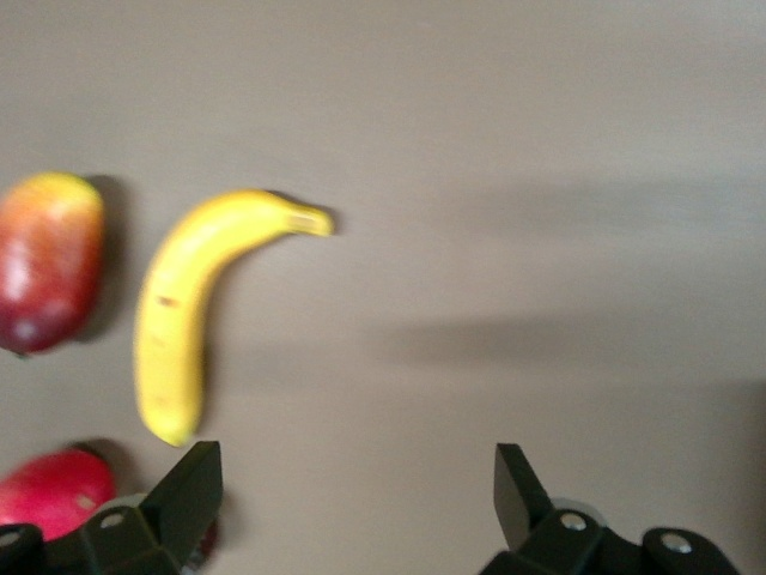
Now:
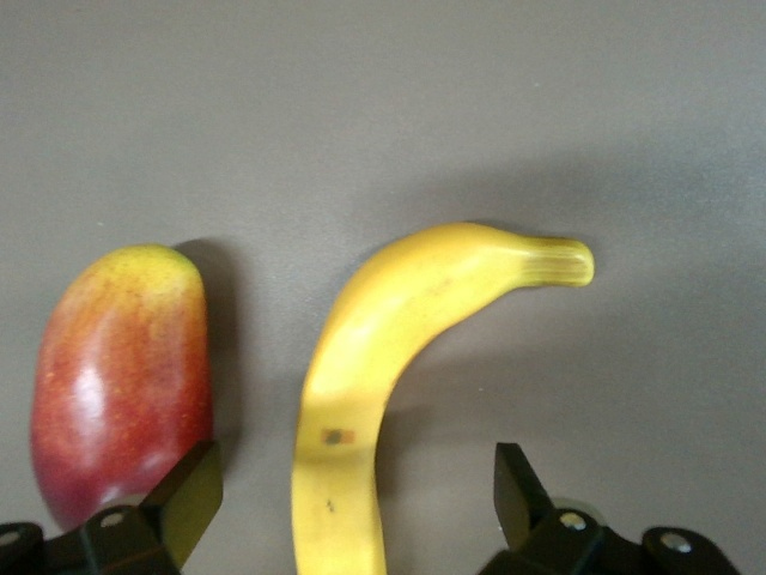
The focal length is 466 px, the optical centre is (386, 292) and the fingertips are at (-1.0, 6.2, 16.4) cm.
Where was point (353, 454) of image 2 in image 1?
[177, 314]
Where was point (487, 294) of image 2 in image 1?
[265, 233]
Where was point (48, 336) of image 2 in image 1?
out of view
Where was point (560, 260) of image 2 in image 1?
[308, 220]
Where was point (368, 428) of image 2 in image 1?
[187, 300]
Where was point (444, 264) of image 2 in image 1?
[240, 213]
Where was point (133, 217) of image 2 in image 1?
[59, 151]
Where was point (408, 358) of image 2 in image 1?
[219, 264]
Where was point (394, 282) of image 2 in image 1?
[210, 219]
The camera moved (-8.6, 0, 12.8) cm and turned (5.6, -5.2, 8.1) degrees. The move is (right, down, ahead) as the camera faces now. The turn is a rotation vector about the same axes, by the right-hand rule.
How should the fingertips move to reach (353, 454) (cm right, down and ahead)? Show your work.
Same point in image 1: (177, 314)
Lens distortion: small
Without the rotation = (177, 314) rotated by (-5.6, 5.2, -8.1) degrees = (232, 384)
Parallax in x = 232 - 353 = -121 px
Pixels from centre = 232 - 386 = -154 px
Depth = (focal length · move right - pixels from centre · move ahead) / parallax = (466 · (-8.6) - (-154) · 12.8) / (-121) = (-4007.6 - (-1971.2)) / (-121) = -2036.4 / (-121) = 16.8 cm
Right of the camera = (x - centre x) · depth / focal length = (353 - 386) · 16.8 / 466 = -1.2 cm
Down from the camera = (y - centre y) · depth / focal length = (454 - 292) · 16.8 / 466 = 5.8 cm
From the fingertips = (right, down, depth) - fingertips = (-1.2, 5.8, 16.8) - (-1.0, 6.2, 16.4) = (-0.2, -0.4, 0.4) cm
Would closing now pinch that exact spot? maybe
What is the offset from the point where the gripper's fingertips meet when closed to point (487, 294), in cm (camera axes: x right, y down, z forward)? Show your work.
Same point in image 1: (265, 233)
Lens distortion: small
Without the rotation = (265, 233) rotated by (-5.6, 5.2, -8.1) degrees = (306, 294)
Parallax in x = 306 - 487 = -181 px
Pixels from centre = 306 - 386 = -80 px
Depth = (focal length · move right - pixels from centre · move ahead) / parallax = (466 · (-8.6) - (-80) · 12.8) / (-181) = (-4007.6 - (-1024)) / (-181) = -2983.6 / (-181) = 16.5 cm
Right of the camera = (x - centre x) · depth / focal length = (487 - 386) · 16.5 / 466 = 3.6 cm
Down from the camera = (y - centre y) · depth / focal length = (294 - 292) · 16.5 / 466 = 0.1 cm
From the fingertips = (right, down, depth) - fingertips = (3.6, 0.1, 16.5) - (-1.0, 6.2, 16.4) = (4.6, -6.1, 0.1) cm
Would closing now pinch that exact spot? no
